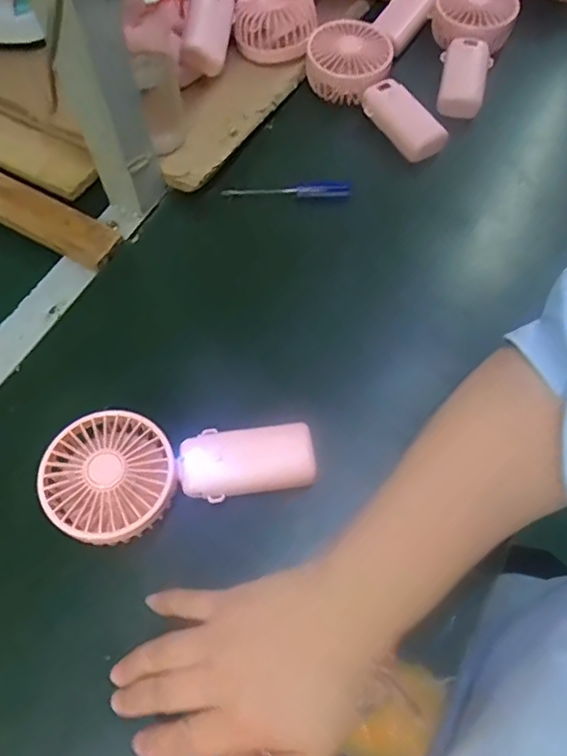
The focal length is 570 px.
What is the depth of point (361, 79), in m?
0.561
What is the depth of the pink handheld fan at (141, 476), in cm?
40.2
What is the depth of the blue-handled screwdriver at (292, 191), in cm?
54.2
